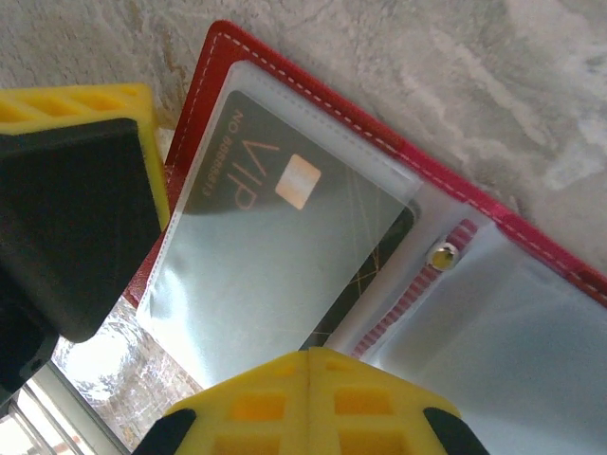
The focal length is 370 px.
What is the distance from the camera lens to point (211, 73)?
0.338ft

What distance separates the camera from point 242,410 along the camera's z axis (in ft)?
0.24

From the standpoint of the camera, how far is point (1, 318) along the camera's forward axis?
7.8 centimetres

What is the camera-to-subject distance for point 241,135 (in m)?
0.10

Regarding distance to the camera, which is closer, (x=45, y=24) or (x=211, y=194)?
(x=211, y=194)

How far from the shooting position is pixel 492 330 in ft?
0.28

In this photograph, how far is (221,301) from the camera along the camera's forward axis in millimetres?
118

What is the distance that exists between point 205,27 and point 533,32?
8.1 centimetres

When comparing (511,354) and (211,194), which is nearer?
(511,354)

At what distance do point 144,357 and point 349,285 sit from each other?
0.350ft

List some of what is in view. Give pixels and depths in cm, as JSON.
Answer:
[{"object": "open red card holder", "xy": [223, 43], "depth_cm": 9.9}, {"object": "dark card", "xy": [276, 246], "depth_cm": 10.3}]

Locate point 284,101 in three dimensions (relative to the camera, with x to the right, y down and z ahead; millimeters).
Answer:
(-5, -32, 93)

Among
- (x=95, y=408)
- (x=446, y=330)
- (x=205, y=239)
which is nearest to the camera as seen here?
(x=446, y=330)

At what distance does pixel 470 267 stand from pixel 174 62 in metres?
0.10

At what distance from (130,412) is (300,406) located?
0.479 feet

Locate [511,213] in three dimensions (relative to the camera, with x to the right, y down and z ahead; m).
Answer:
(0.044, -0.003, 0.078)

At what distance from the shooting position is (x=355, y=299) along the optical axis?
96 mm

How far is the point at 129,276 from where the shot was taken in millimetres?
100
